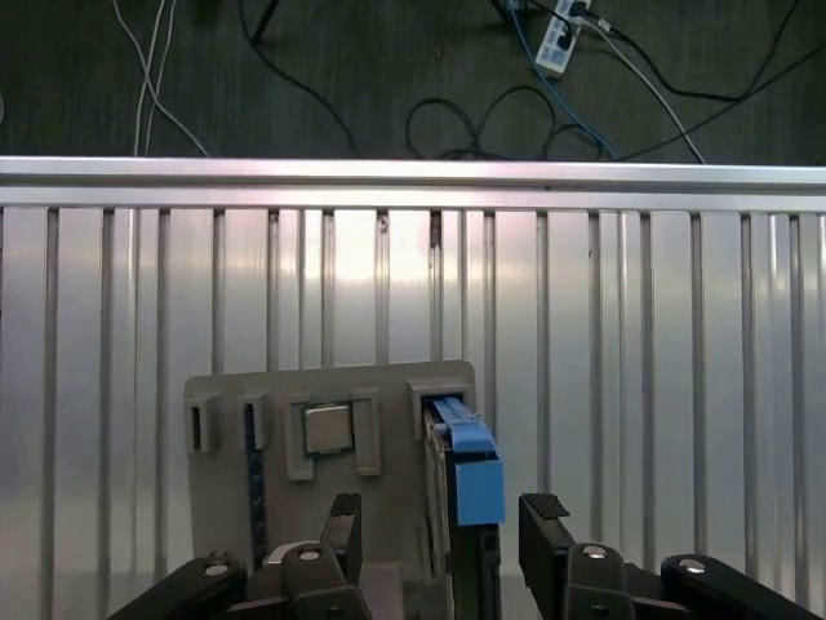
| depth reading for the small square chip at column 325, row 425 | 36 cm |
| width of the small square chip at column 325, row 425 in scene | 3 cm |
| d(the small square chip at column 325, row 425, the disk at column 463, row 478) | 16 cm |
